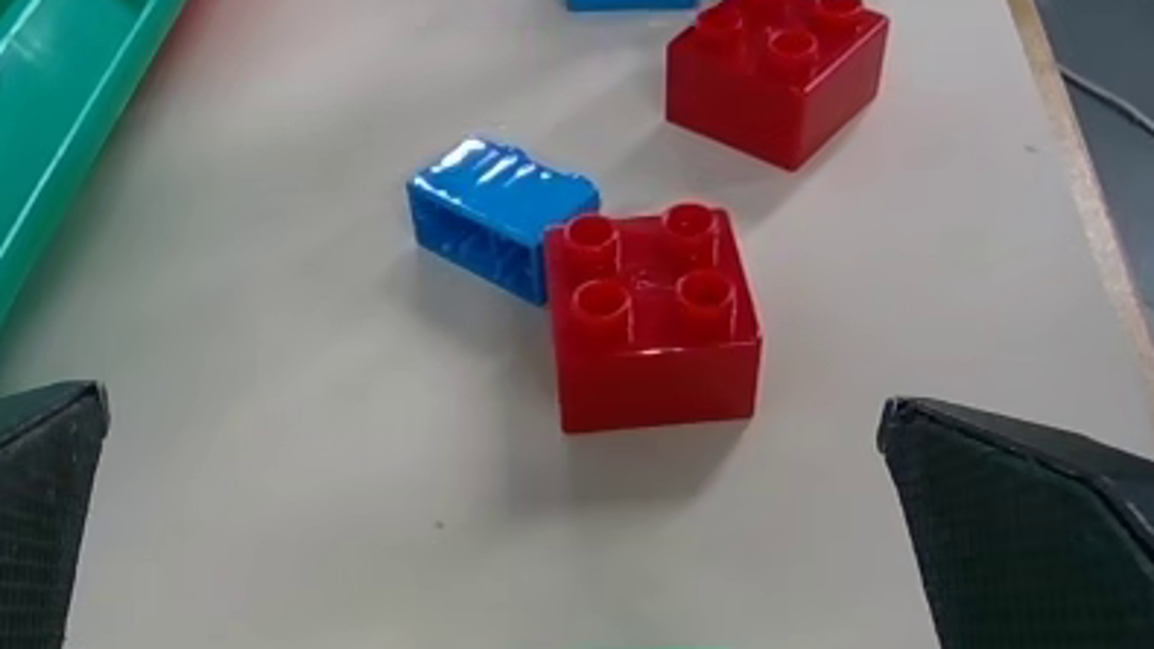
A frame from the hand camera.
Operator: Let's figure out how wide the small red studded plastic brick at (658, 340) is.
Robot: 3.1cm.
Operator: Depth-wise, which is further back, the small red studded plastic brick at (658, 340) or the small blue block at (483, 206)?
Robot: The small blue block.
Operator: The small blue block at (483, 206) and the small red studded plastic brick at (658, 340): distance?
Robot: 5.0cm.
